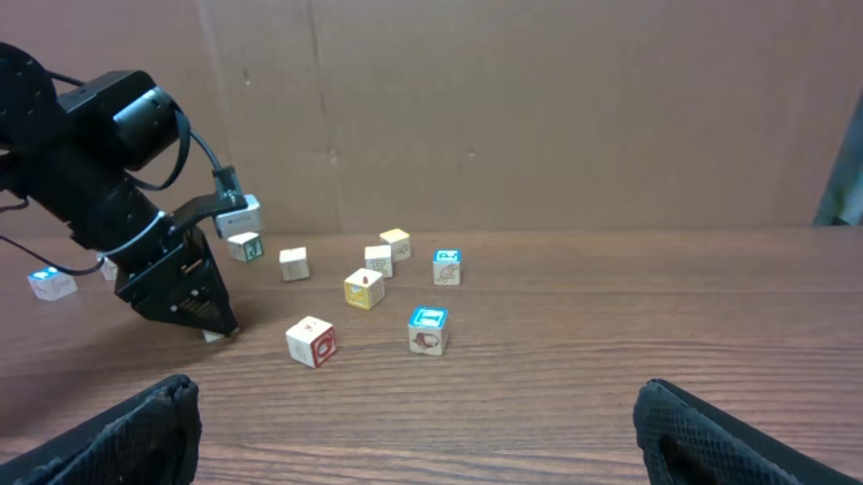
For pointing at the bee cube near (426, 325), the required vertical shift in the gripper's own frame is down.
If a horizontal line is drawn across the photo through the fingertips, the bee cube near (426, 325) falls above it.
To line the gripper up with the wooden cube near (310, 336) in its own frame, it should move 10.3 cm to the left and 16.1 cm down.
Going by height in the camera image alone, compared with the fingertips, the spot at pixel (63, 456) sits lower.
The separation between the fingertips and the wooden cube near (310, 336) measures 30.5 cm.
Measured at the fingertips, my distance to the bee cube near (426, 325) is 29.1 cm.
